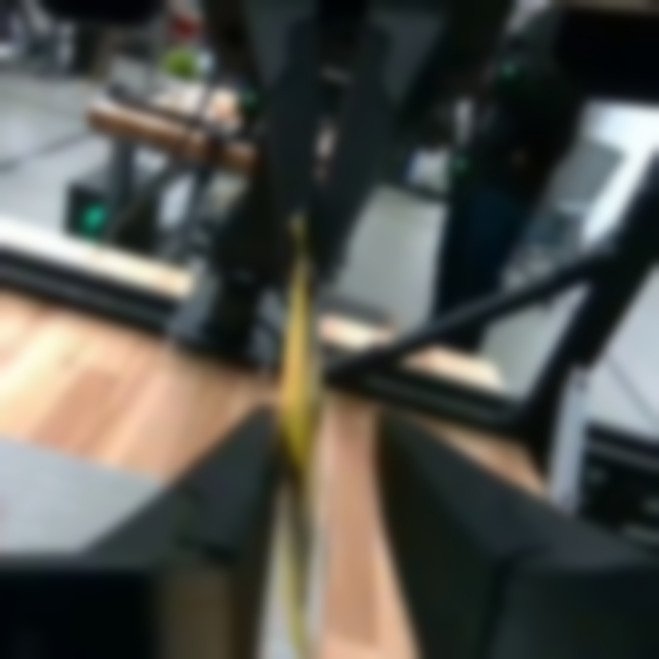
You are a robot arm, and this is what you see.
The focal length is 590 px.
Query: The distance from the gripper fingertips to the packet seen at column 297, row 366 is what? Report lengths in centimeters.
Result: 1.5 centimeters
